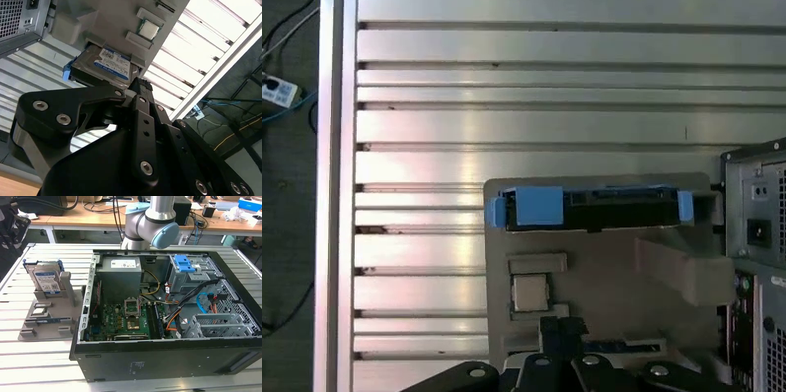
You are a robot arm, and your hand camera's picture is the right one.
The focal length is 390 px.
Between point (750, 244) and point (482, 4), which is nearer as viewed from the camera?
point (750, 244)

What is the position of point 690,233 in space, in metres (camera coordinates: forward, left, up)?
(0.372, -0.160, -0.036)

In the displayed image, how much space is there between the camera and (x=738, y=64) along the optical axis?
1.251 ft

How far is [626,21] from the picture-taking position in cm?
38.0

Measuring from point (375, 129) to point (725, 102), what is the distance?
0.344m

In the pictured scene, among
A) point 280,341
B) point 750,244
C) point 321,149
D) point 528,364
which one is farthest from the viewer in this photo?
point 280,341

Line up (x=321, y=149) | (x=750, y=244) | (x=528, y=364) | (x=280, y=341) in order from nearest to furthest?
(x=528, y=364)
(x=750, y=244)
(x=321, y=149)
(x=280, y=341)

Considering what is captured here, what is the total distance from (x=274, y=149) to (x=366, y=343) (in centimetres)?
108.0

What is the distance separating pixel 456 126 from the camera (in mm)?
380

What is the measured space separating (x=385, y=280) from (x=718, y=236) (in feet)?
1.061

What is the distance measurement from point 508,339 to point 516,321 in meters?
0.018

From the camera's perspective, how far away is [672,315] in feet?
1.214

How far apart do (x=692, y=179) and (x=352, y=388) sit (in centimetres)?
37.9

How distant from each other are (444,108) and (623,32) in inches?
7.59

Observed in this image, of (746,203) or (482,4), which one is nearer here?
(746,203)

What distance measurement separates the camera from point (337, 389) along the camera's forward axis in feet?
1.241

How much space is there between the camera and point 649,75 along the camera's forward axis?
0.380m

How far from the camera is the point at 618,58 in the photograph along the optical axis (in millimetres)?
380

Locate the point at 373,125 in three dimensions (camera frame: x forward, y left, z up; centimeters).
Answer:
(38.0, 14.5, 6.8)

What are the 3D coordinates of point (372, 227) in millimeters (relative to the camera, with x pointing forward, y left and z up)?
(382, 146, -31)

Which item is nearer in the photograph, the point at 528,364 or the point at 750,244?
the point at 528,364

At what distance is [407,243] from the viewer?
0.378 metres

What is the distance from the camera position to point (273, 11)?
1.226 metres
